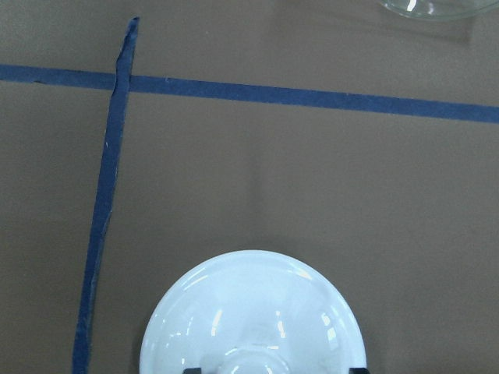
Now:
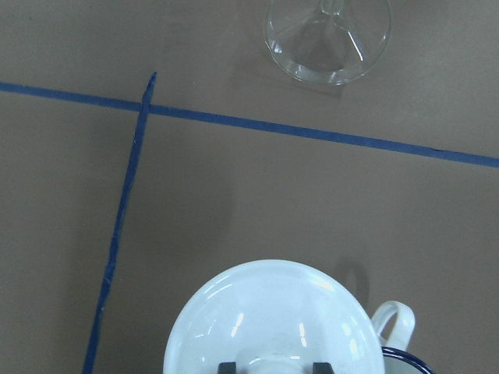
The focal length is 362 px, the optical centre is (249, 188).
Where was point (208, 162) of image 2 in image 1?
[244, 173]
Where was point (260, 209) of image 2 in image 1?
[347, 253]
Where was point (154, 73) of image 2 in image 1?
[135, 19]
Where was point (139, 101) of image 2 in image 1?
[112, 71]
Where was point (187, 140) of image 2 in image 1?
[203, 135]
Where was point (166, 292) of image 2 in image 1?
out of view
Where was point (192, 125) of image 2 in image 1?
[209, 108]
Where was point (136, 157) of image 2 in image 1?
[111, 171]
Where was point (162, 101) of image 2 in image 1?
[152, 68]
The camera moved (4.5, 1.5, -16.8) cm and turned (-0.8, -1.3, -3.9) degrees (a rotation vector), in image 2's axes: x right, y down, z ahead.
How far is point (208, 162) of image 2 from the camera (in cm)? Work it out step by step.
In image 1: (244, 173)
Lens distortion: small
With the camera's turn undone = (244, 173) rotated by (0.8, 1.3, 3.9) degrees = (253, 168)
Shift in x = 253 - 208 = 45 px
Pixels from centre = 253 - 249 = 4 px
Depth = (focal length · move right - pixels from centre · move ahead) / shift = (362 · 4.5 - 4 · (-16.8)) / 45 = (1629 - (-67.2)) / 45 = 1696.2 / 45 = 37.7 cm
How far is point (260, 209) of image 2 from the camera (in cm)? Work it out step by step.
In image 1: (347, 253)
Lens distortion: small
With the camera's turn undone = (347, 253) rotated by (0.8, 1.3, 3.9) degrees = (351, 255)
Shift in x = 351 - 260 = 91 px
Pixels from centre = 351 - 249 = 102 px
Depth = (focal length · move right - pixels from centre · move ahead) / shift = (362 · 4.5 - 102 · (-16.8)) / 91 = (1629 - (-1713.6)) / 91 = 3342.6 / 91 = 36.7 cm
